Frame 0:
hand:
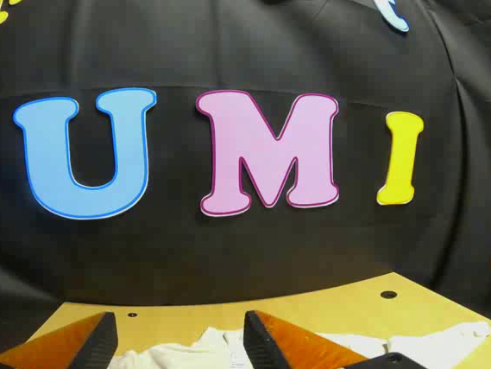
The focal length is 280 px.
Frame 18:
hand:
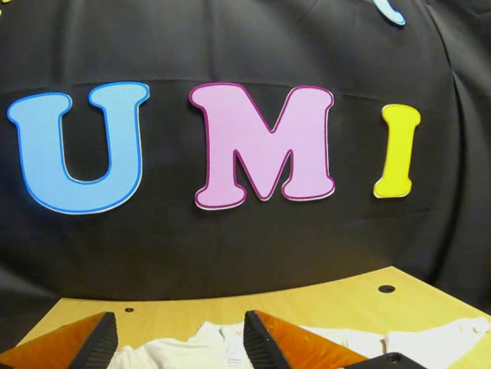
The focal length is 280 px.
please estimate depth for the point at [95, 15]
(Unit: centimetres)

Approximately 46.9 centimeters

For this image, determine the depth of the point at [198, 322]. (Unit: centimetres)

Approximately 59.4 centimeters

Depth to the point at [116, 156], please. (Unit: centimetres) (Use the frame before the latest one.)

Approximately 53.8 centimeters

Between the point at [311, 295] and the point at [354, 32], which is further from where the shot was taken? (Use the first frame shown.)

The point at [311, 295]

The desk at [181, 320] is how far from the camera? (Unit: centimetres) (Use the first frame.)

Approximately 62.0 centimeters

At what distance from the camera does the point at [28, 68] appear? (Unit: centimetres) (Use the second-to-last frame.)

Approximately 44.7 centimeters

